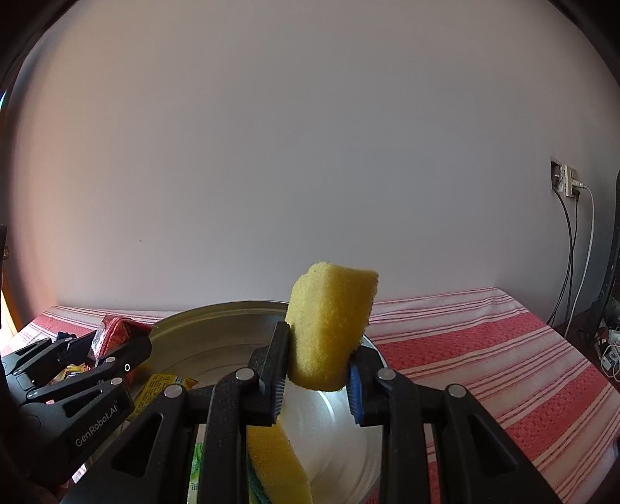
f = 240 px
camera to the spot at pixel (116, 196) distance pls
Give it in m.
0.327 m

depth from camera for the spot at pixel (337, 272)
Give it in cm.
9.8 cm

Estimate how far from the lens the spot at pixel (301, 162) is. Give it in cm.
31.7 cm

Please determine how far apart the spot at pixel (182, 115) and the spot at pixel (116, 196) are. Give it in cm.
20.3 cm

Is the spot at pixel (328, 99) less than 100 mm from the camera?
no

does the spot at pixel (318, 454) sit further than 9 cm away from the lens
yes

